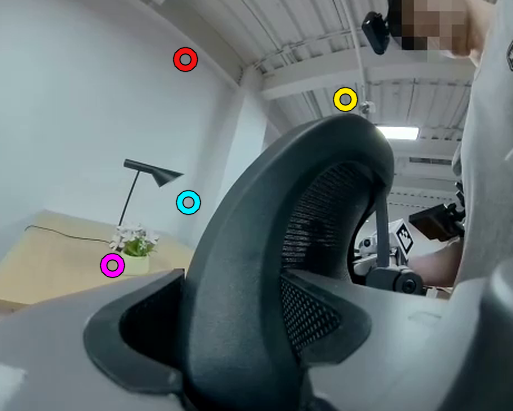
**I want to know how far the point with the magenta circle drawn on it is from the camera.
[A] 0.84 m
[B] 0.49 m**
[B]

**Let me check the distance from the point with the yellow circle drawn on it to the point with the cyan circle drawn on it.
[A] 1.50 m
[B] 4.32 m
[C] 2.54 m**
[C]

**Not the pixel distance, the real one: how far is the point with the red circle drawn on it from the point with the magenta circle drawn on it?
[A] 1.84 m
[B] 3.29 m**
[A]

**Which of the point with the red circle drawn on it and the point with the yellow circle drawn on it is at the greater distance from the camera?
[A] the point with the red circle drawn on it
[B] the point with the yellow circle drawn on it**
[B]

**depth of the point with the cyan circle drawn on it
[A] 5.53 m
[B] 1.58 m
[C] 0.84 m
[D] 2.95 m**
[B]

